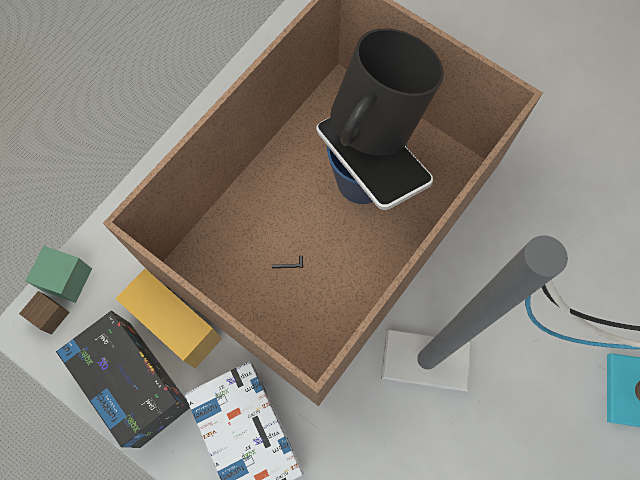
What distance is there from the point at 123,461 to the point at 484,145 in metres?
1.237

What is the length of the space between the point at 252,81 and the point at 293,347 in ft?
0.993

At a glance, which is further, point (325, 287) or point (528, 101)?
point (325, 287)

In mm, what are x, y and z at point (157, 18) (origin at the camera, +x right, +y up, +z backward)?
(-514, 700, -1980)

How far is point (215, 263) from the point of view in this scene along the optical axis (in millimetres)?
760

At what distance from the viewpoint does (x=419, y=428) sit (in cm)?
70.1

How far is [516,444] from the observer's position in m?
0.695

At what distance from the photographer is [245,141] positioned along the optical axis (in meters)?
0.748

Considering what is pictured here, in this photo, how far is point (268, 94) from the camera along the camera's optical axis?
0.722 metres

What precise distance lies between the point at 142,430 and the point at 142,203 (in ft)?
0.751

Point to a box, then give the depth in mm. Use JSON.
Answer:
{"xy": [243, 428], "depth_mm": 640}

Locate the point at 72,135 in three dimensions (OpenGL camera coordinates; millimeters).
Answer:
(-730, 308, -1847)

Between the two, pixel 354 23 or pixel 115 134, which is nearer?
pixel 354 23

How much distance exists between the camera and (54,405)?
62.98 inches

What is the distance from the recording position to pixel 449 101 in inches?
29.63

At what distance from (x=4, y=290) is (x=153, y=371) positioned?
1250 millimetres

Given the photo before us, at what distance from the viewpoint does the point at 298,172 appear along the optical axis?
0.799 metres

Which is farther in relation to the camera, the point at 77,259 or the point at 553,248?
the point at 77,259
